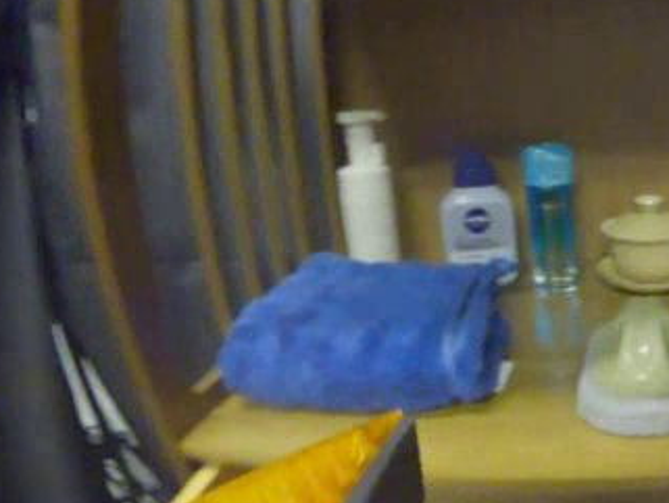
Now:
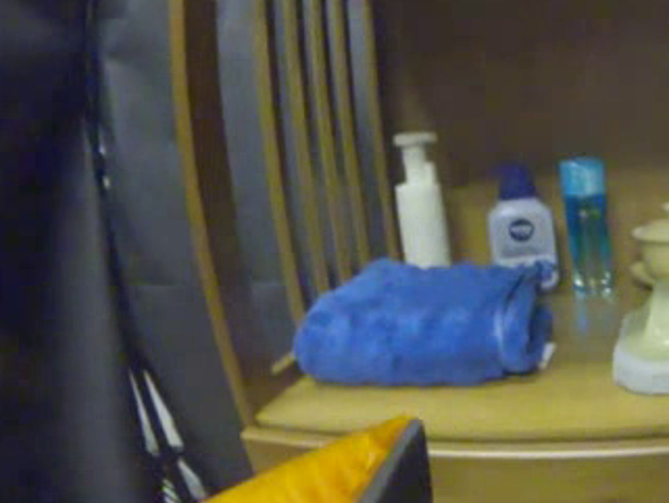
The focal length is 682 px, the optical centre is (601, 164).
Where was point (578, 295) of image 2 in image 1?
[539, 293]
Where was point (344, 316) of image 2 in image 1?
[275, 331]
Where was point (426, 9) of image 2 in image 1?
out of view
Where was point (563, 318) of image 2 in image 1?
[522, 324]
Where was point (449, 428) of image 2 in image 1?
hidden
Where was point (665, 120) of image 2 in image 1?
[641, 101]
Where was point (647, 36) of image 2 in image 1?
[625, 8]
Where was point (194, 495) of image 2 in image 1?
[152, 493]
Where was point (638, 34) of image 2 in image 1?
[615, 5]
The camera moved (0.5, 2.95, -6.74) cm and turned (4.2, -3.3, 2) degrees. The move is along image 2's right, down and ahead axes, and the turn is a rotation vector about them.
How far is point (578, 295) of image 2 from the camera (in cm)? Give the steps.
Match in image 1: (539, 293)
Lens distortion: too large to triangulate
Depth by eye ≈ 61.9 cm
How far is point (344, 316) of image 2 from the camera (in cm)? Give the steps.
Match in image 1: (275, 331)
Lens distortion: too large to triangulate
Depth by eye ≈ 42.5 cm
